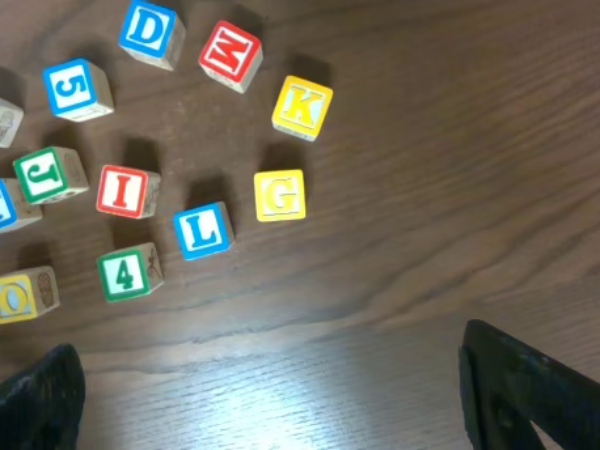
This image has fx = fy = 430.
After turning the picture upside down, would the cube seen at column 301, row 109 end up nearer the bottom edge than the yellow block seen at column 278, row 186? yes
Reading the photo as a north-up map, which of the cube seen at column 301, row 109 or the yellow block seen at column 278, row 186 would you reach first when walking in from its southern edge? the yellow block
